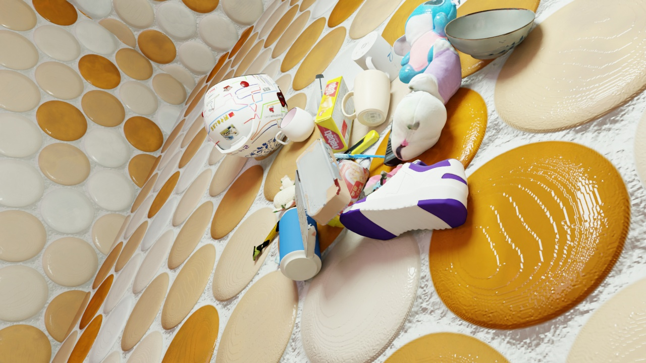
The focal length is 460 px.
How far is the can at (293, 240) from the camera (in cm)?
91.9
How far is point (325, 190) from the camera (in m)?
0.821
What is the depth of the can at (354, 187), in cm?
91.0
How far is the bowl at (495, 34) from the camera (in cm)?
80.6
